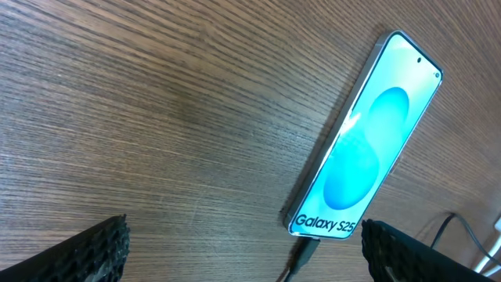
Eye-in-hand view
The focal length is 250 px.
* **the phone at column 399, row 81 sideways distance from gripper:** right 9.6 centimetres
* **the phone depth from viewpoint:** 16.3 centimetres
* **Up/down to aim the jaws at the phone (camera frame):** up
